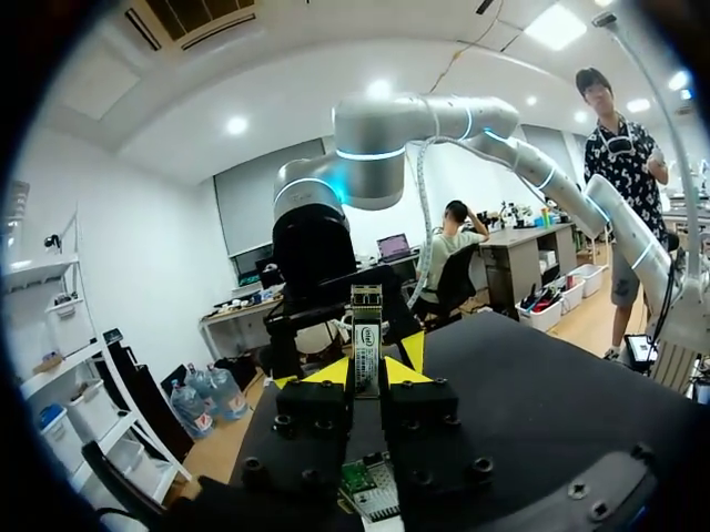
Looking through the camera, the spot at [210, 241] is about 2768 mm away.
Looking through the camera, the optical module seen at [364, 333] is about 107 mm away.
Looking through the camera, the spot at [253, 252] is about 3113 mm away.
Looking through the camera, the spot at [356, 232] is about 3053 mm away.
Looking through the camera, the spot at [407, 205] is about 3058 mm away.
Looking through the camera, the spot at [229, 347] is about 2643 mm away.
